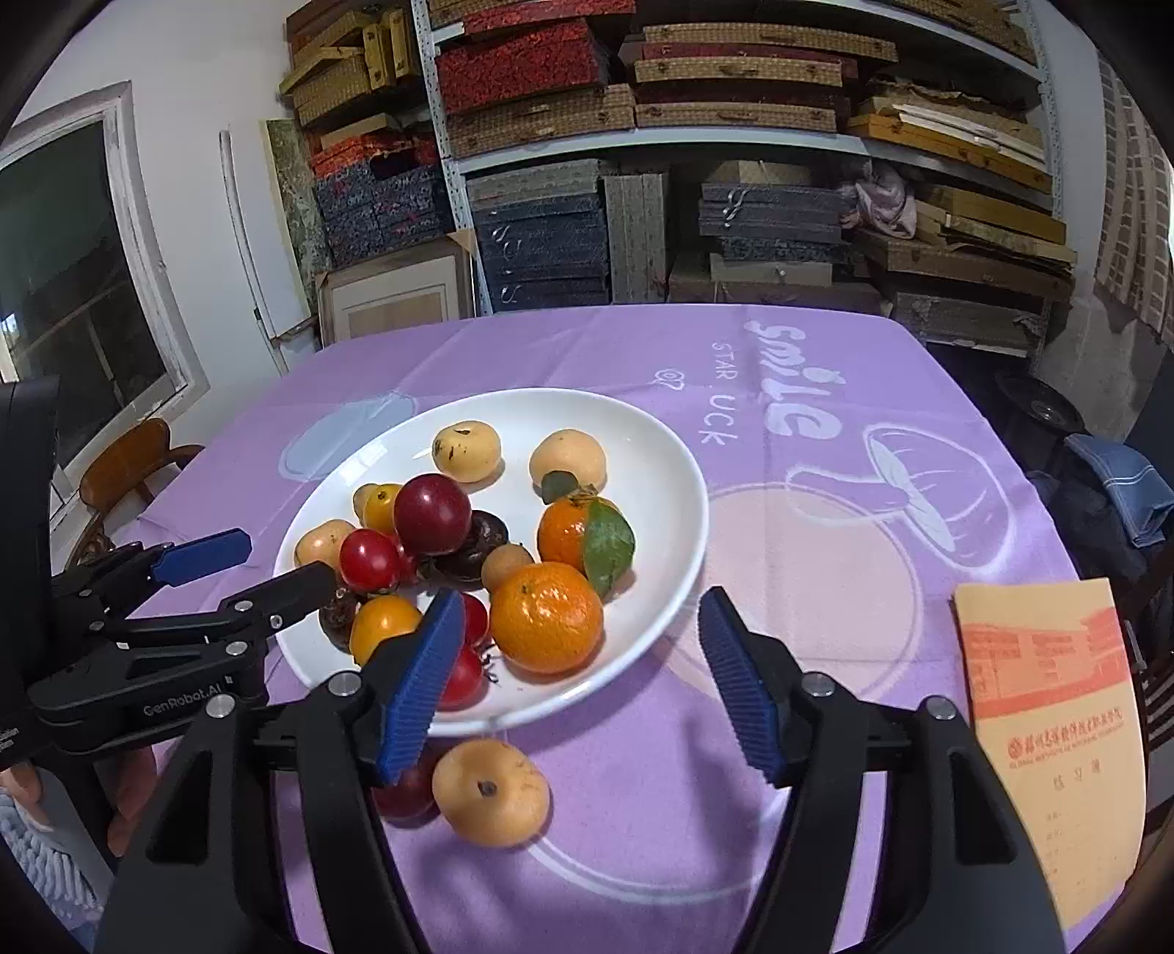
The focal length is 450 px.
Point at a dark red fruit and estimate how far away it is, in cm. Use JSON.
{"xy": [434, 514], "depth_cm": 20.3}
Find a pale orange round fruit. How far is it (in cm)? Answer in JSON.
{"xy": [544, 614], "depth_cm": 16.8}
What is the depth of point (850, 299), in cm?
100.7
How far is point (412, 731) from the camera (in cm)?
7.5
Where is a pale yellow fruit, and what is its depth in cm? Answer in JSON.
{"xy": [467, 452], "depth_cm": 27.9}
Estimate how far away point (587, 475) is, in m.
0.263
